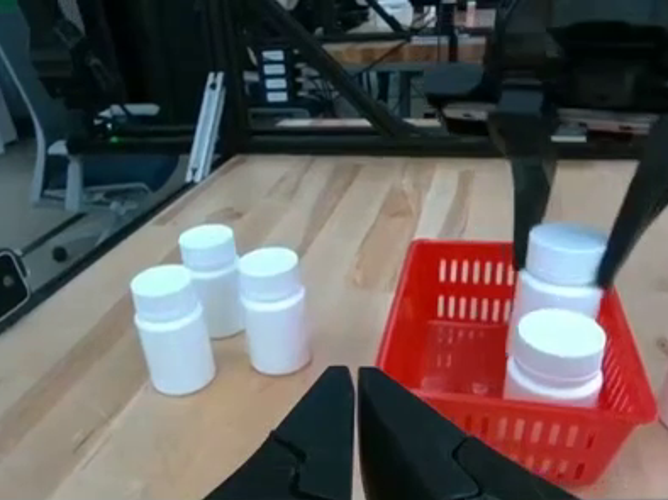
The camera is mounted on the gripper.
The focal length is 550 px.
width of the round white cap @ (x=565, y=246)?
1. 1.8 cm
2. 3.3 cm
2
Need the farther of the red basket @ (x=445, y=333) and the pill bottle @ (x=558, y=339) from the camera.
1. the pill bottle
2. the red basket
2
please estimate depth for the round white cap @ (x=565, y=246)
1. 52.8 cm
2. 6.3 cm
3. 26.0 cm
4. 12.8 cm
3
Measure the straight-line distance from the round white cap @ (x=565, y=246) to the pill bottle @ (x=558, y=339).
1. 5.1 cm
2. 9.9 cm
1
